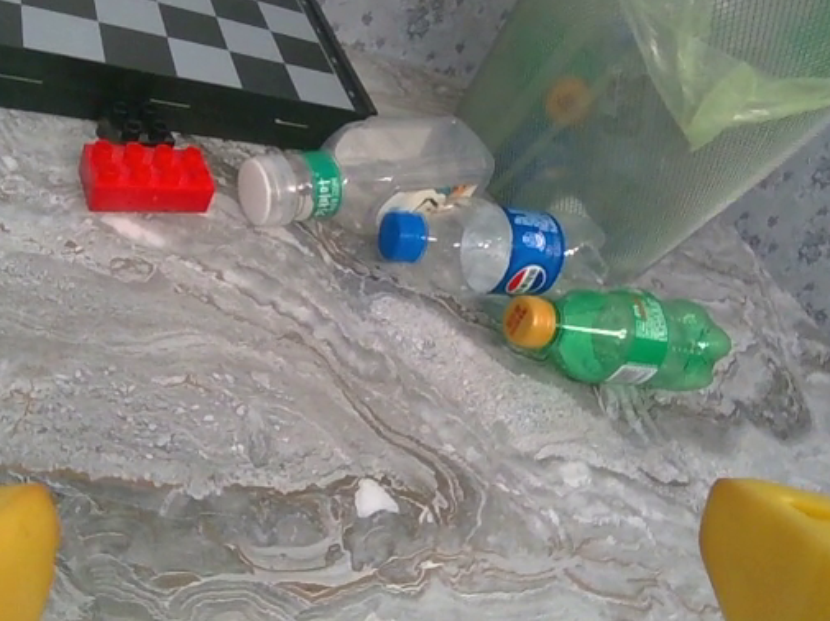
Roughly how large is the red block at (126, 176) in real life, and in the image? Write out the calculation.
Physical size ≈ 6.6 cm
Endpoints: (81, 175), (210, 178)
Size in the image = √((210 − 81)² + (178 − 175)²) = 129 px
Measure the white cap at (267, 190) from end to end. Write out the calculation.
Physical size ≈ 3.9 cm
Endpoints: (267, 155), (267, 225)
Size in the image = 225 − 155 = 70 px
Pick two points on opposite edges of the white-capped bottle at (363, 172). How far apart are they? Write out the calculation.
Physical size ≈ 6.0 cm
Endpoints: (347, 125), (379, 218)
Size in the image = √((379 − 347)² + (218 − 125)²) = 98 px
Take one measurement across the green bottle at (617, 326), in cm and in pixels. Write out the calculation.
Physical size ≈ 5.5 cm
Endpoints: (613, 382), (620, 290)
Size in the image = √((620 − 613)² + (382 − 290)²) = 92 px
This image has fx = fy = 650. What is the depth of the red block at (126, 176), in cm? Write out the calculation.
Depth = focal length × physical size ÷ size in the image = 650 × 6.6 ÷ 129 = 33.3 cm
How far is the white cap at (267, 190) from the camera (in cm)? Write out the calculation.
Depth = focal length × physical size ÷ size in the image = 650 × 3.9 ÷ 70 = 36.2 cm
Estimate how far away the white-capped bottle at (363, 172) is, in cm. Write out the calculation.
Depth = focal length × physical size ÷ size in the image = 650 × 6.0 ÷ 98 = 39.8 cm
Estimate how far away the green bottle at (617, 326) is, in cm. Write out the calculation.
Depth = focal length × physical size ÷ size in the image = 650 × 5.5 ÷ 92 = 38.9 cm
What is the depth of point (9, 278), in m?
0.283
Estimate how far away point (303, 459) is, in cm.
28.9
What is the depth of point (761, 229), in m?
0.785
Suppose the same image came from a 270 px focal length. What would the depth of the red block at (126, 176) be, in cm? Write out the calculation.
Depth = focal length × physical size ÷ size in the image = 270 × 6.6 ÷ 129 = 13.8 cm
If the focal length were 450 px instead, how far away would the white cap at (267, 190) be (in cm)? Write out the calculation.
Depth = focal length × physical size ÷ size in the image = 450 × 3.9 ÷ 70 = 25.1 cm
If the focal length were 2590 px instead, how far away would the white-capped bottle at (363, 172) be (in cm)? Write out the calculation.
Depth = focal length × physical size ÷ size in the image = 2590 × 6.0 ÷ 98 = 158.6 cm
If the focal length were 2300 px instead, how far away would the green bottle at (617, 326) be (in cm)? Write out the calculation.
Depth = focal length × physical size ÷ size in the image = 2300 × 5.5 ÷ 92 = 137.5 cm
